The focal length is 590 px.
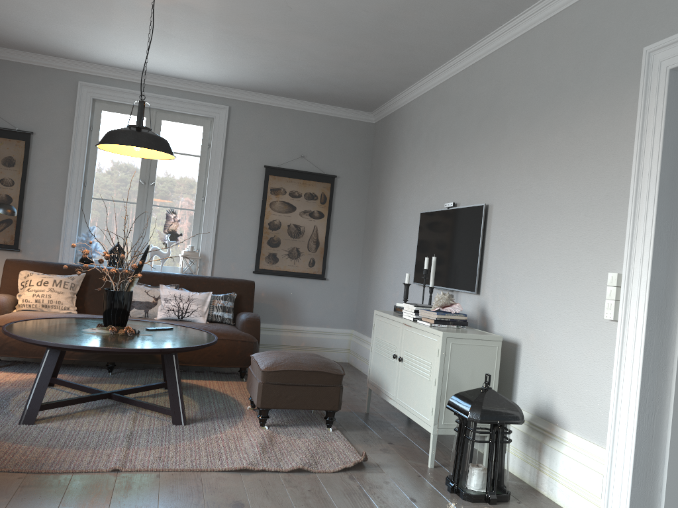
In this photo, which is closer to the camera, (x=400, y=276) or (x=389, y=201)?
(x=400, y=276)

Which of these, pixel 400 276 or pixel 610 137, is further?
pixel 400 276

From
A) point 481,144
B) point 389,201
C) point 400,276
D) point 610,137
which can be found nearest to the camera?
point 610,137

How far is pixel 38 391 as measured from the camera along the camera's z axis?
3.30 m

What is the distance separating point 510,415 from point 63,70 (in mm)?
5127

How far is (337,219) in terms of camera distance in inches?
252

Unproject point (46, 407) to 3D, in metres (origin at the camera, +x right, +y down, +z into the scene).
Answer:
(-1.68, 0.90, 3.37)

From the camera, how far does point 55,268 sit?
200 inches

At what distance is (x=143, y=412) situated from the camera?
3717mm

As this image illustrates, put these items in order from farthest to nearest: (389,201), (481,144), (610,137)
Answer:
1. (389,201)
2. (481,144)
3. (610,137)

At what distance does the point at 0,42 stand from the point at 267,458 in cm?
455

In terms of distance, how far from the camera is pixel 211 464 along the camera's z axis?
2941 mm

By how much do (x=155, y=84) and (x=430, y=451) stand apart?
4464 mm

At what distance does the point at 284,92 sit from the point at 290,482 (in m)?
4.15

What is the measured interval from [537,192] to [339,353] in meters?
3.48

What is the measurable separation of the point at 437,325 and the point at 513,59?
1807mm

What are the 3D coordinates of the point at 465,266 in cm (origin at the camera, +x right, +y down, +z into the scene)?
(88, 12, 408)

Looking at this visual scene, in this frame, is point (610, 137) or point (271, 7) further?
point (271, 7)

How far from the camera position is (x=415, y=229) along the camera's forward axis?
5.10 m

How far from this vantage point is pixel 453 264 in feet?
14.0

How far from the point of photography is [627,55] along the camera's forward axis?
283 cm

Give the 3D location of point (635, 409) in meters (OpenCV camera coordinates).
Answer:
(1.28, 0.69, 2.54)

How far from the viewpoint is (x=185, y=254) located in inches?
228
